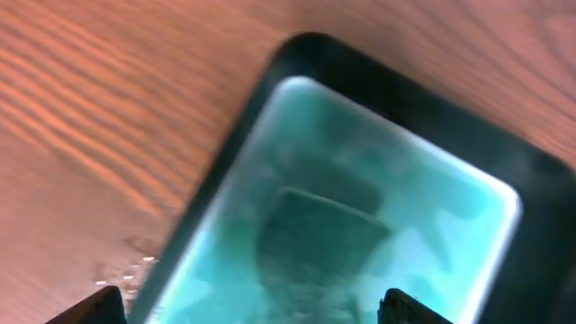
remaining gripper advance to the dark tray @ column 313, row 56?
0.131 m
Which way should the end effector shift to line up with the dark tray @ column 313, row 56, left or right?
Right
